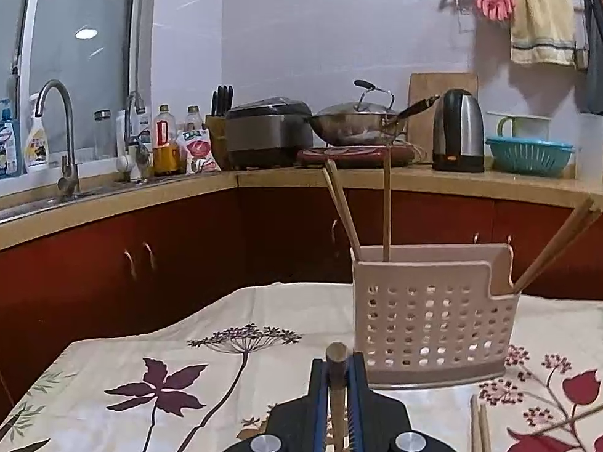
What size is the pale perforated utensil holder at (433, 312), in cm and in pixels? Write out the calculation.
Real size: about 15.9 cm
Edge pixels: (435, 245), (437, 386)
Size in the image = sqrt((437 - 435)^2 + (386 - 245)^2) = 141 px
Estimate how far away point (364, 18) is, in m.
1.26
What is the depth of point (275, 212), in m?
1.05
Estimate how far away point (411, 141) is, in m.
1.29
